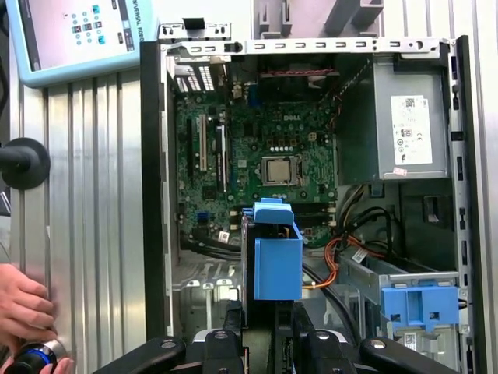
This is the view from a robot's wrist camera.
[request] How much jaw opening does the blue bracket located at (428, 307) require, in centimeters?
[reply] That'd be about 4.2cm.
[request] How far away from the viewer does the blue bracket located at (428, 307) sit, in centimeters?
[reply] It's about 32.4cm away.
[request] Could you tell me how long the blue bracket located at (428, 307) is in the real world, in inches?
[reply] I make the blue bracket located at (428, 307) about 3.2in.
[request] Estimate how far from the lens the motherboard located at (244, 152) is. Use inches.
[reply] 18.9in.
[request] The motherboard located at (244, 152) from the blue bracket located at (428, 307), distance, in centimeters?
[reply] Around 31.2cm.
